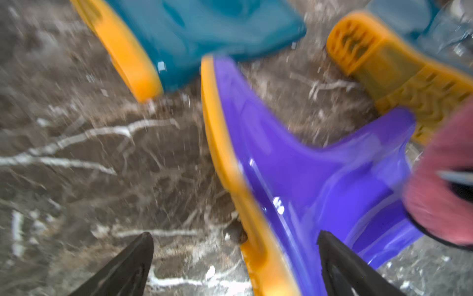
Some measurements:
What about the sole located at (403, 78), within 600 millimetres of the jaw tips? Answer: yes
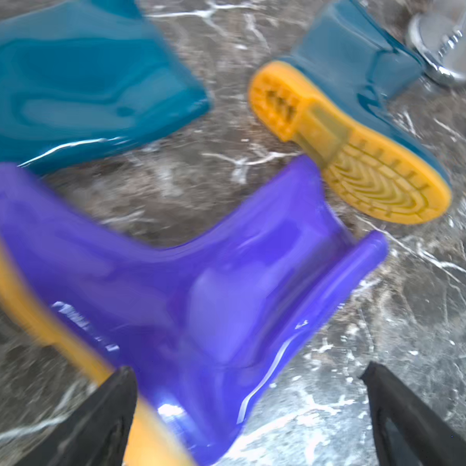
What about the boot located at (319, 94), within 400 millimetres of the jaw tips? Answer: yes
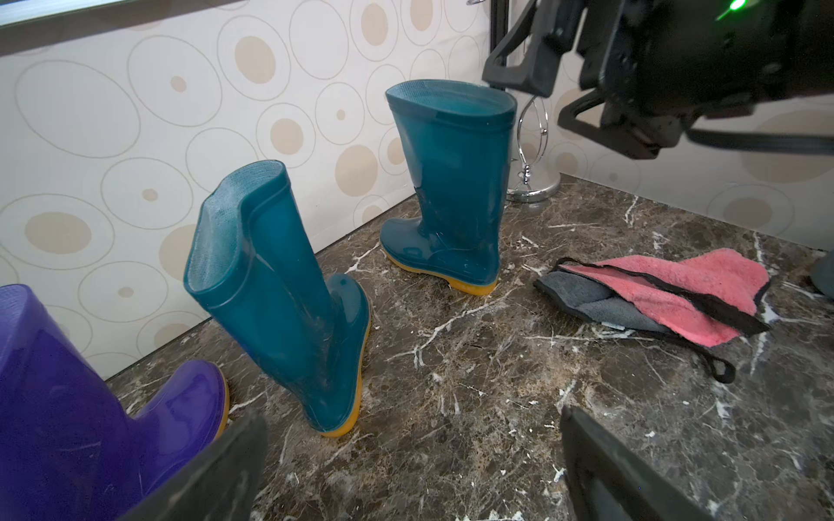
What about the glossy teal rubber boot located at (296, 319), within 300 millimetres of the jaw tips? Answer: yes
